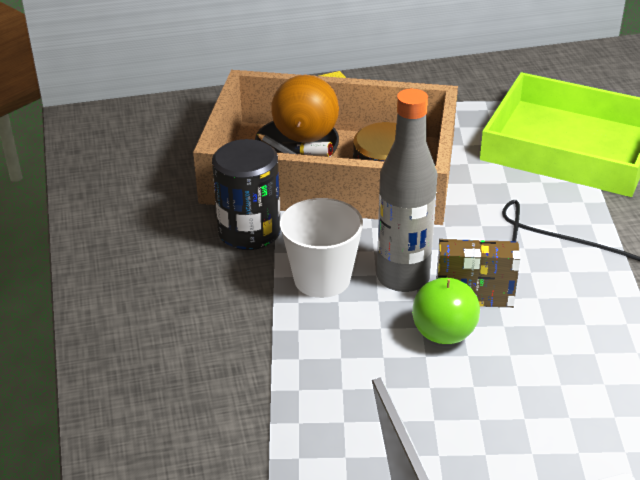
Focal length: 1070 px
Operator: So how far away from us is the spot at pixel column 204, row 166 in this picture in centimeters? No need to be exact.
Robot: about 128 cm
Operator: Compare the depth of the spot at pixel column 4, row 310 and the cup near column 321, row 230; which is closer to the camera?
Robot: the cup near column 321, row 230
Operator: Tell which is farther away: the spot at pixel column 512, row 213 or the bottle near column 407, row 200.
Robot: the spot at pixel column 512, row 213
